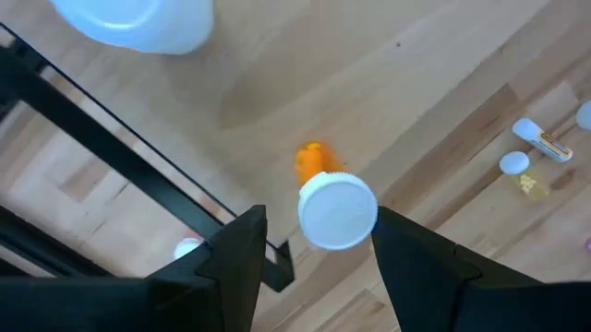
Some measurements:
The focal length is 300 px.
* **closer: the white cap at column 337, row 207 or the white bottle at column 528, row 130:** The white cap.
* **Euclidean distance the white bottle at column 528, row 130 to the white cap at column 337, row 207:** 12.6 inches.
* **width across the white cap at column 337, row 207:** 1.0 inches.
